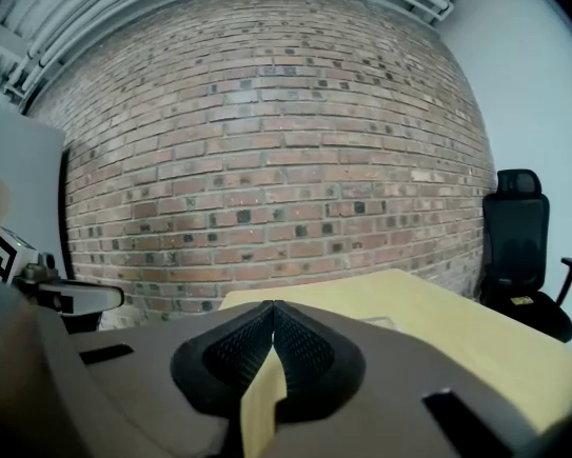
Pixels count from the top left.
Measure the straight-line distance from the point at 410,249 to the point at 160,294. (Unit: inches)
38.3 inches
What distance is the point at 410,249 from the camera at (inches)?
21.7 inches
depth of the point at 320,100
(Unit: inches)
18.2 inches
